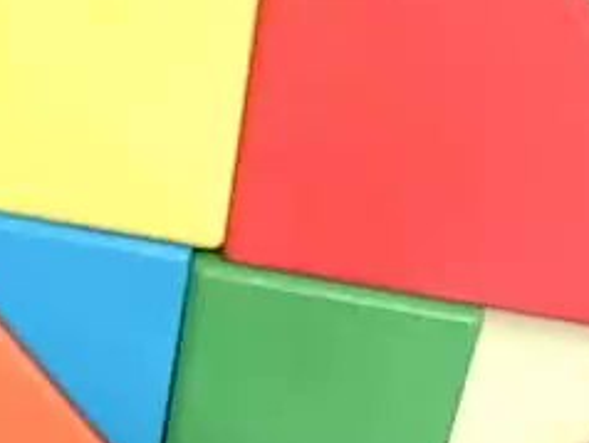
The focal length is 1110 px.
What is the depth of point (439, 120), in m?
0.122
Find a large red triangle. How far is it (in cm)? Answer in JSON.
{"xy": [454, 139], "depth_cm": 12.3}
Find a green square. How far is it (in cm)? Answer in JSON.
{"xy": [313, 377], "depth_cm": 13.6}
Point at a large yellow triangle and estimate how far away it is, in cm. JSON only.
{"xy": [21, 40], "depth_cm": 11.8}
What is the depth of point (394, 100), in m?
0.121
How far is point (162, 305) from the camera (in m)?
0.132
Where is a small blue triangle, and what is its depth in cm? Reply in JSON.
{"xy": [92, 300], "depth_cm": 13.1}
